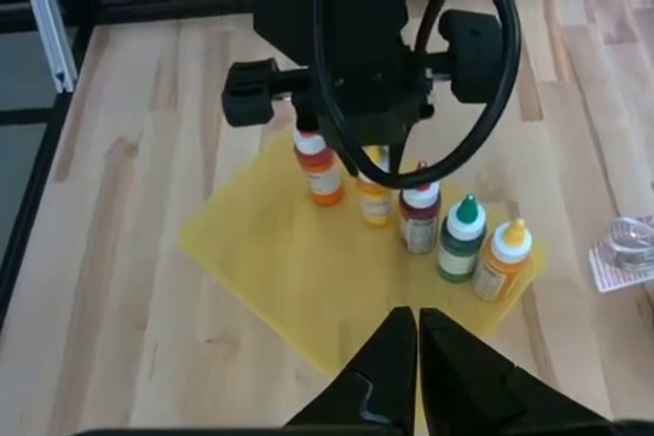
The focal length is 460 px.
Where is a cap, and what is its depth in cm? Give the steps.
Pixel: (465, 225)
Opposite edges: (449, 232), (482, 209)
Size in the image = √((482 - 449)² + (232 - 209)²) = 40 px
Real size ≈ 2.9 cm
Depth = focal length · real size / size in the image = 460 · 2.9 / 40 = 33.4 cm
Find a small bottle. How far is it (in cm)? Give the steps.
Pixel: (500, 264)
Opposite edges: (484, 249), (520, 270)
Size in the image = √((520 - 484)² + (270 - 249)²) = 42 px
Real size ≈ 3.0 cm
Depth = focal length · real size / size in the image = 460 · 3.0 / 42 = 32.9 cm
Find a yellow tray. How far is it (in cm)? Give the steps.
Pixel: (319, 270)
Opposite edges: (206, 205), (486, 333)
Size in the image = √((486 - 206)² + (333 - 205)²) = 308 px
Real size ≈ 30.1 cm
Depth = focal length · real size / size in the image = 460 · 30.1 / 308 = 45.0 cm
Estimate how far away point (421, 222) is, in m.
0.379
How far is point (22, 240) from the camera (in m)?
0.466
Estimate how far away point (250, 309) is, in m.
0.423
